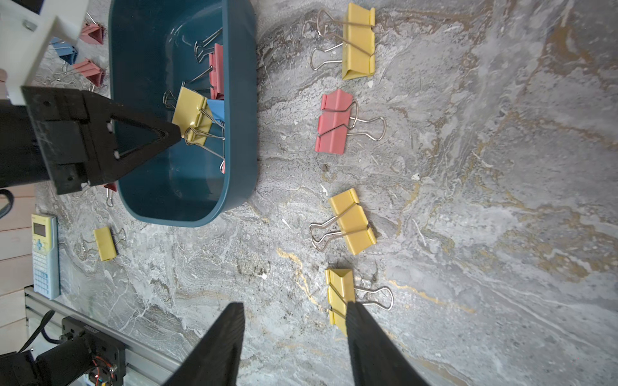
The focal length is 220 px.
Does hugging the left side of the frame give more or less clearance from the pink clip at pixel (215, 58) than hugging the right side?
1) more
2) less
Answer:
2
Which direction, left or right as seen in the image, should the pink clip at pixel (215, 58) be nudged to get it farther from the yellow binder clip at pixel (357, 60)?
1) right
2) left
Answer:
2
